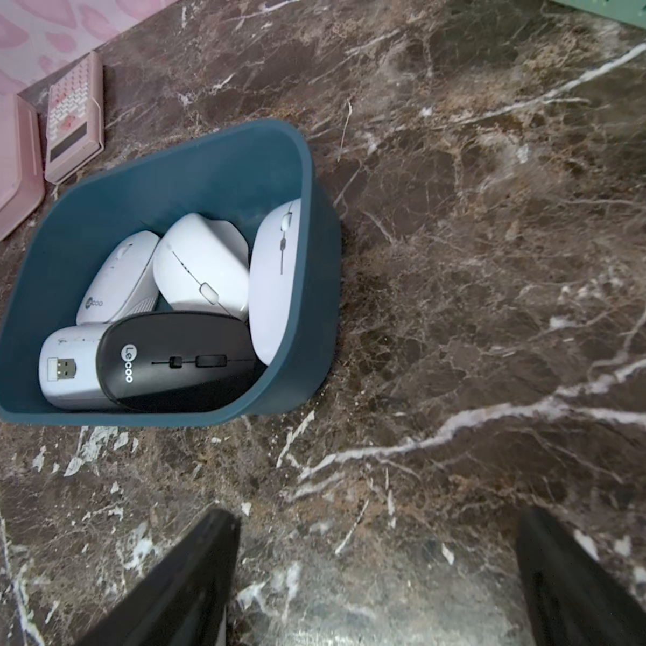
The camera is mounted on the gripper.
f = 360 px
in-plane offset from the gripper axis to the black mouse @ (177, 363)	left by 5 inches and down by 1 inch
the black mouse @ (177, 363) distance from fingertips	7 inches
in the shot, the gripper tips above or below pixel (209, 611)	above
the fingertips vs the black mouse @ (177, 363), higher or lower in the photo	lower
